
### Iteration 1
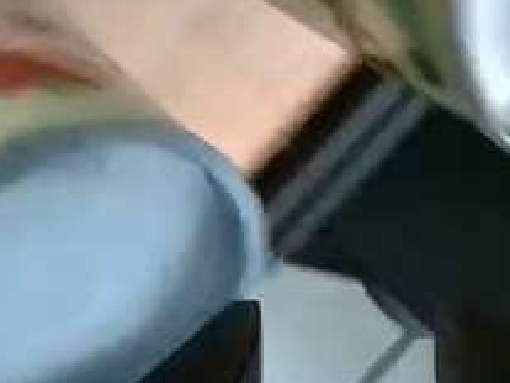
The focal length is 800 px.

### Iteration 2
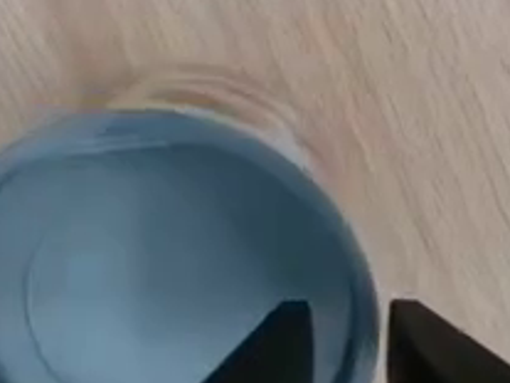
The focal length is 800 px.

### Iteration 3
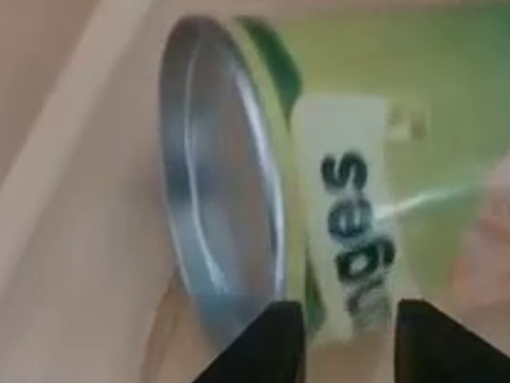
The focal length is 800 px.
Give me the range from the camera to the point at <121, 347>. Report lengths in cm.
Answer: 17.3
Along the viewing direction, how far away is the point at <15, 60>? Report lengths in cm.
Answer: 19.4
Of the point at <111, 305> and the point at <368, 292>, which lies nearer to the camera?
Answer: point at <368, 292>
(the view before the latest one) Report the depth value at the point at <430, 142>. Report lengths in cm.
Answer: 15.7
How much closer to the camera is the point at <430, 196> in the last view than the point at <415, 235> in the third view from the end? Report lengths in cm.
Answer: 41.0
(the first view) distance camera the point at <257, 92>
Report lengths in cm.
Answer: 18.9
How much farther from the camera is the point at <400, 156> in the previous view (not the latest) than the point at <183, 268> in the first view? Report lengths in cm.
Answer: 4.1
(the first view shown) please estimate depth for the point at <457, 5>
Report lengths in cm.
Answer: 6.2
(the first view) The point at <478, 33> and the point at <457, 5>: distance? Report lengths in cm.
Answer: 0.4
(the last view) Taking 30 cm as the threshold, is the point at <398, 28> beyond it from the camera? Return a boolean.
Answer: false
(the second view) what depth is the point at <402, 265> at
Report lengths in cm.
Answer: 16.4
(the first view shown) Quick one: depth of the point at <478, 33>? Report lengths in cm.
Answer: 6.4
